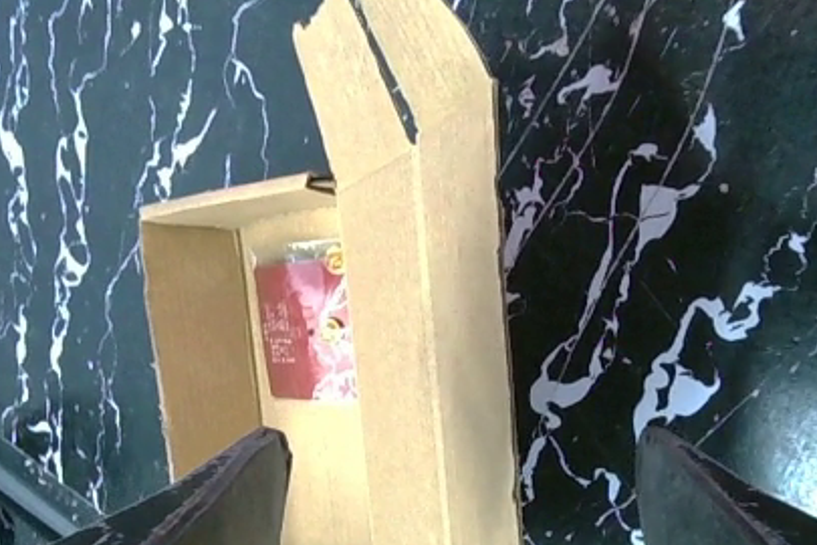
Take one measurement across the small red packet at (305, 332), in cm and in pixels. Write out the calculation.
Physical size ≈ 6.1 cm
Opposite edges: (297, 259), (314, 399)
Size in pixels = sqrt((314 - 297)^2 + (399 - 259)^2) = 141 px
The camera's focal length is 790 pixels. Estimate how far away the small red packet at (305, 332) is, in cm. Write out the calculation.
Distance = focal length * physical size / size in pixels = 790 * 6.1 / 141 = 34.2 cm
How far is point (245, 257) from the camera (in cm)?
35.5
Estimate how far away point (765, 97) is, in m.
0.240
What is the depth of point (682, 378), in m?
0.265
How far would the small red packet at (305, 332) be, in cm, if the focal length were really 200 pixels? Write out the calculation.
Distance = focal length * physical size / size in pixels = 200 * 6.1 / 141 = 8.7 cm
